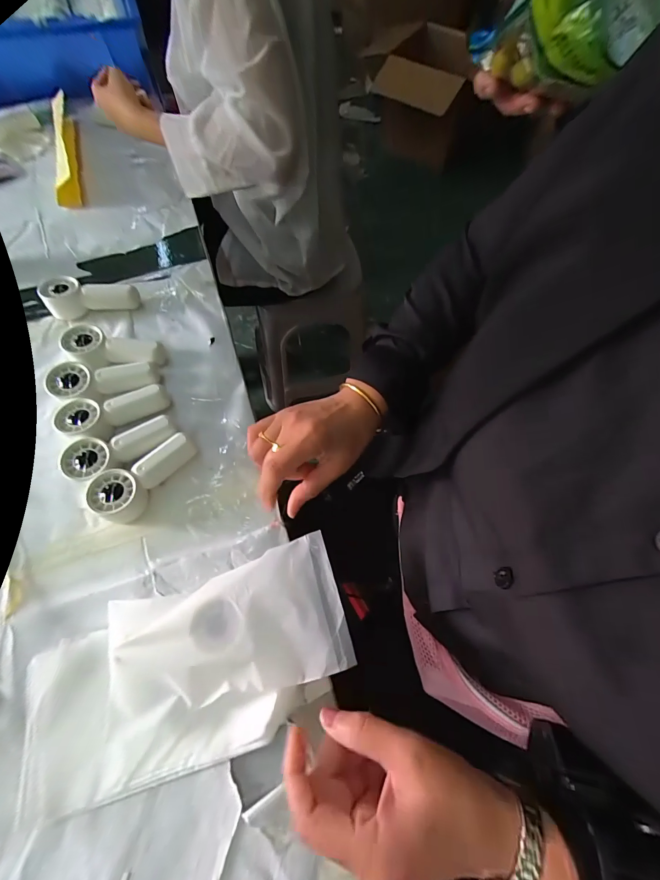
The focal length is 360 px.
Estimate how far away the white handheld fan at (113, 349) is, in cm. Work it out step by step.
Endpoints: (59, 338), (164, 365)
Actual size ≈ 13.0 cm
Apparent size = √((164 − 59)² + (365 − 338)²) = 108 px
Distance = focal length × actual size / apparent size = 360 × 13.0 / 108 = 43.3 cm
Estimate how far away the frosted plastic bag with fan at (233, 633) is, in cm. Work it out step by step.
Endpoints: (111, 675), (339, 599)
Actual size ≈ 20.5 cm
Apparent size = √((339 − 111)² + (675 − 599)²) = 240 px
Distance = focal length × actual size / apparent size = 360 × 20.5 / 240 = 30.8 cm
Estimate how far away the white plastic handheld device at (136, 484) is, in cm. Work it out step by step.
Endpoints: (88, 508), (196, 451)
Actual size ≈ 12.5 cm
Apparent size = √((196 − 88)² + (508 − 451)²) = 122 px
Distance = focal length × actual size / apparent size = 360 × 12.5 / 122 = 36.9 cm
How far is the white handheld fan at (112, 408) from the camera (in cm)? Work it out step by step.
Endpoints: (54, 425), (171, 403)
Actual size ≈ 13.1 cm
Apparent size = √((171 − 54)² + (425 − 403)²) = 119 px
Distance = focal length × actual size / apparent size = 360 × 13.1 / 119 = 39.6 cm
